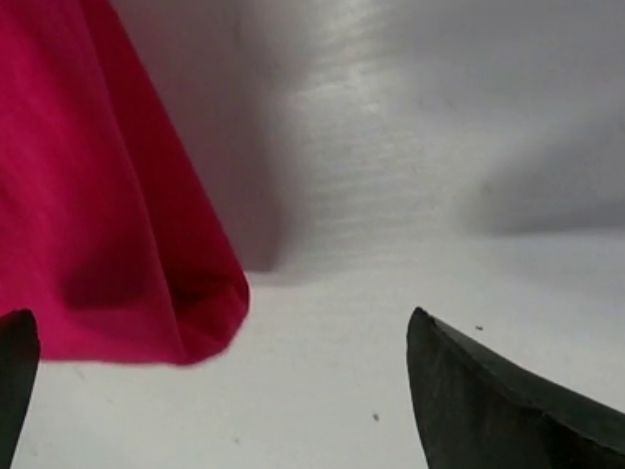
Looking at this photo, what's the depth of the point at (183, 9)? Around 0.147 meters.
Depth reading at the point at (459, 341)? 0.126 meters or so.
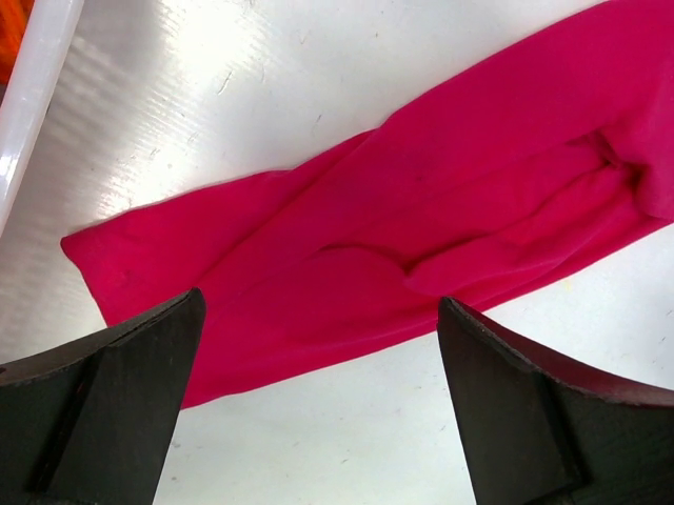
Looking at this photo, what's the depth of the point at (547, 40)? Around 0.295 meters.
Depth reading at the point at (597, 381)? 0.074 meters or so.
